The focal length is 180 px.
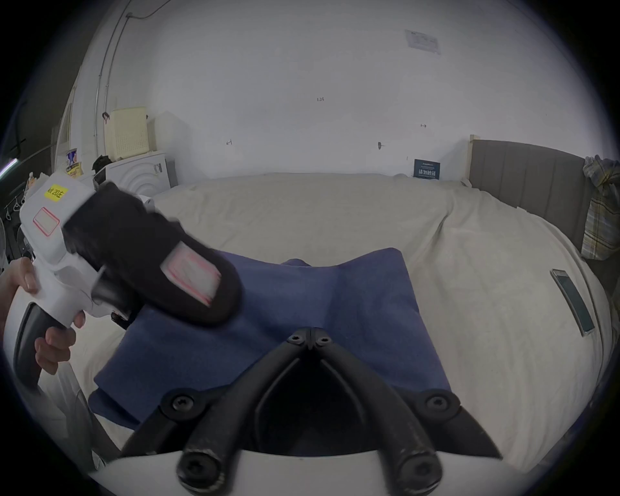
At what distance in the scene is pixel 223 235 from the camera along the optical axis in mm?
305

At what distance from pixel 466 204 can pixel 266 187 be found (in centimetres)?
65.1

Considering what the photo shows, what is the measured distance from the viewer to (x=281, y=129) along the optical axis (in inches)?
38.54

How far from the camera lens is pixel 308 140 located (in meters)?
0.985

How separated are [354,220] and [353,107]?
92.2 cm

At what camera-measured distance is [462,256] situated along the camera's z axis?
0.690 ft

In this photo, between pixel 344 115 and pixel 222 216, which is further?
pixel 344 115

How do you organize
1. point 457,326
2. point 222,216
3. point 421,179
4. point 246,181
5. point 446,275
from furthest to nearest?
1. point 421,179
2. point 246,181
3. point 222,216
4. point 446,275
5. point 457,326

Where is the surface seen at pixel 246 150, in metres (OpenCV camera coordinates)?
(-0.427, -0.657, 1.082)

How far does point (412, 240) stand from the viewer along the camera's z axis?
260 millimetres

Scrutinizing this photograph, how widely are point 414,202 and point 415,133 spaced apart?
0.774 meters

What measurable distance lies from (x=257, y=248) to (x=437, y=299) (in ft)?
0.794

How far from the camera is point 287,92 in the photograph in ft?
2.785

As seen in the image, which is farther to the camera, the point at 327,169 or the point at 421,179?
the point at 327,169

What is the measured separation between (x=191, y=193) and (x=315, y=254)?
747 mm

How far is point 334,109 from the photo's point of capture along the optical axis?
86.3 centimetres

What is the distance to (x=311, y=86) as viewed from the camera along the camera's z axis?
80.8 centimetres

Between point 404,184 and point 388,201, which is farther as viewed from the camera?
point 404,184

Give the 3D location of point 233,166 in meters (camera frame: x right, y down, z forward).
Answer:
(-0.539, -0.578, 1.153)

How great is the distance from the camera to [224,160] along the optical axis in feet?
3.745

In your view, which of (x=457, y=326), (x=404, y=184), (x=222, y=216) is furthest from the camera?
(x=404, y=184)

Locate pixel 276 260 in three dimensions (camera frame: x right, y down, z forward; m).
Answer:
(-0.043, 0.016, 0.237)

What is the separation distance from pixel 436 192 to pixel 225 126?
131.5 centimetres
